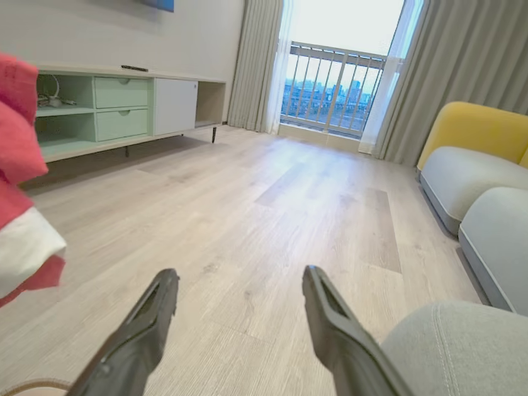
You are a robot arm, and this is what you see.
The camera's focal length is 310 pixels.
The metal railing: how wide? In m, please. No need to be exact. 1.0 m
Between the grey seat at pixel (524,388) and the metal railing, which is nearer the lens? The grey seat
